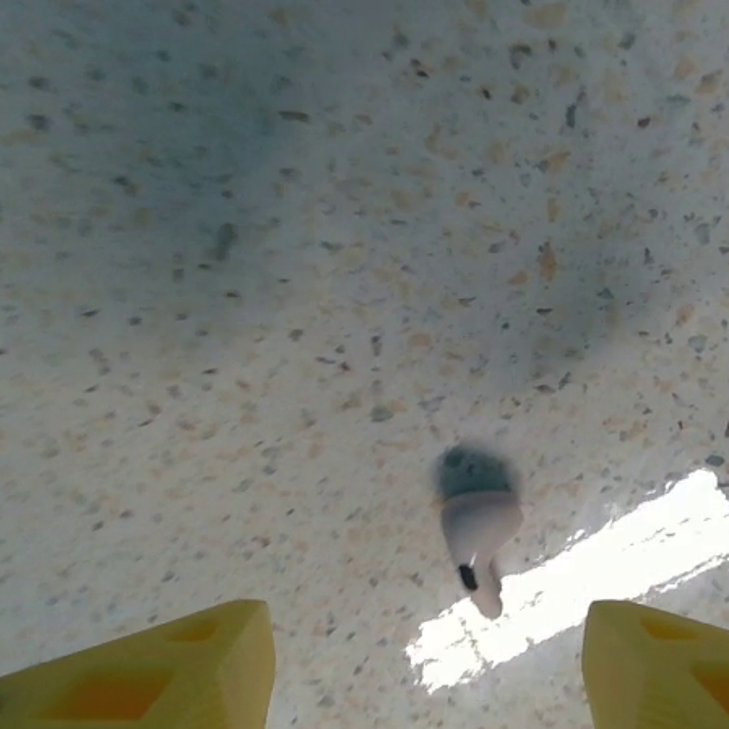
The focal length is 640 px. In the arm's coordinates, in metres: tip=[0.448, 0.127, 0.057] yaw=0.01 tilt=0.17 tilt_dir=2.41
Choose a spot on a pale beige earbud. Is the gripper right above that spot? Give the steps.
Pale beige earbud: at (476, 521)
Going straight down, the gripper lands at: (447, 517)
Offset right in the image: about 0.006 m
Offset up in the image: about 0.000 m
Image right, in the arm's axes = (cos(yaw), sin(yaw)) = (cos(0.01), sin(0.01)) = (1.000, 0.010)
Image up, in the arm's axes = (-sin(yaw), cos(yaw)) = (-0.010, 1.000)
Move = offset right * image right + offset up * image up = 0.006 * (1.000, 0.010) + 0.000 * (-0.010, 1.000) = (0.006, 0.000) m
New position = tip + move = (0.448, 0.127) + (0.006, 0.000) = (0.454, 0.127) m
Distance to move = sqrt(0.006^2 + 0.000^2) = 0.006 m
Lined up (within 0.02 m)? 0.006 < 0.02, so yes
